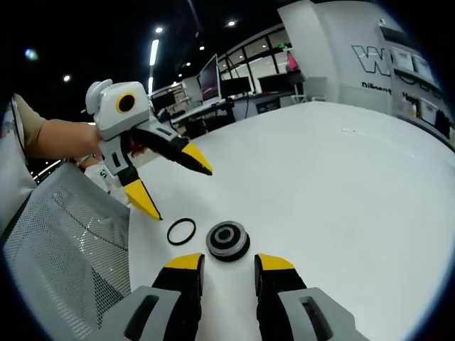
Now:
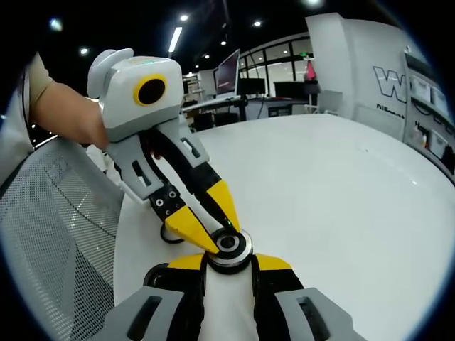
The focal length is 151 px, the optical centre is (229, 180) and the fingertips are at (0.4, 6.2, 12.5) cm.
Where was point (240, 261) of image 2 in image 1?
[237, 249]
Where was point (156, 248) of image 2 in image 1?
[166, 252]
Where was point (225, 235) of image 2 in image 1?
[221, 229]
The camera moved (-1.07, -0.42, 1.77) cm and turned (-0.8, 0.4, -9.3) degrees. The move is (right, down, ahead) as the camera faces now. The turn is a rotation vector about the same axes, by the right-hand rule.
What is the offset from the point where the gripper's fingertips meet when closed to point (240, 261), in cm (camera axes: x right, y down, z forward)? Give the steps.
Same point in image 1: (237, 249)
Lens distortion: too large to triangulate
Depth by eye: about 11.0 cm
Right of the camera: about 0.9 cm
Down from the camera: about 6.6 cm
From the fingertips = (right, down, depth) - fingertips = (0.9, 6.6, 11.0) - (0.4, 6.2, 12.5) = (0.5, 0.4, -1.5) cm
Between the fingers? yes
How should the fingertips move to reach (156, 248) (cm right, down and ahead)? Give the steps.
Same point in image 1: (166, 252)
Lens distortion: too large to triangulate
Depth by eye: about 14.4 cm
Right of the camera: about -8.3 cm
Down from the camera: about 7.8 cm
From the fingertips = (right, down, depth) - fingertips = (-8.3, 7.8, 14.4) - (0.4, 6.2, 12.5) = (-8.7, 1.6, 1.9) cm
Between the fingers? no
